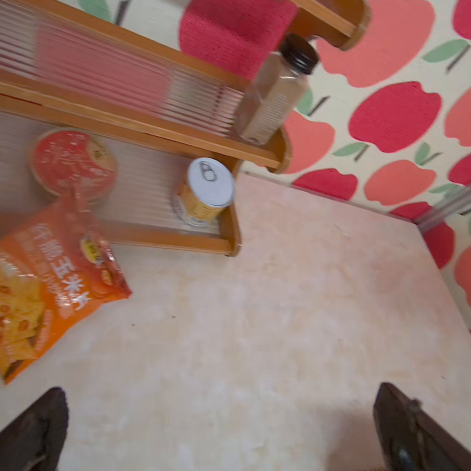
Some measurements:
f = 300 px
**From the wrist camera, does the orange snack packet at (x=36, y=290) show up left or right of the gripper? Reply in plain English.**
Left for the orange snack packet at (x=36, y=290).

**camera to the orange snack packet at (x=36, y=290) distance pls
Roughly is fine. Reply in plain English.**
Estimated at 28 centimeters.

